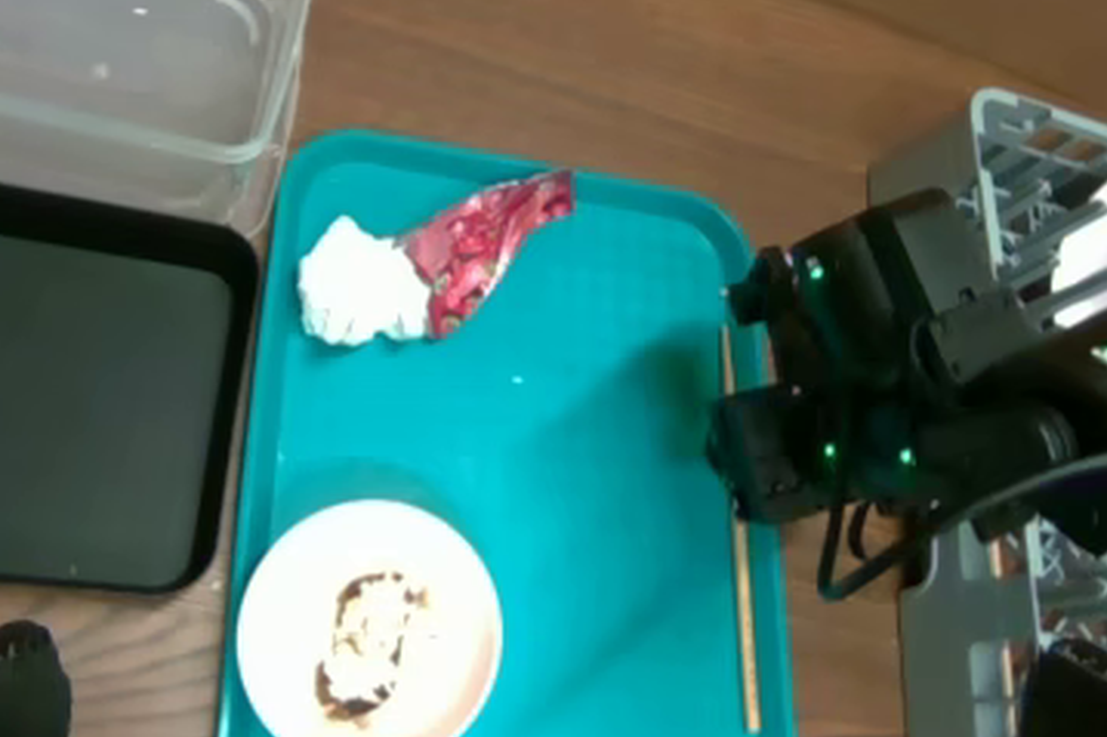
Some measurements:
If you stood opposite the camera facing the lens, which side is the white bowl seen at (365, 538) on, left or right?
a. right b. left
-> a
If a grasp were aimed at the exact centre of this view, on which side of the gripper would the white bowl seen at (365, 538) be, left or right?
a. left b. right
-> a
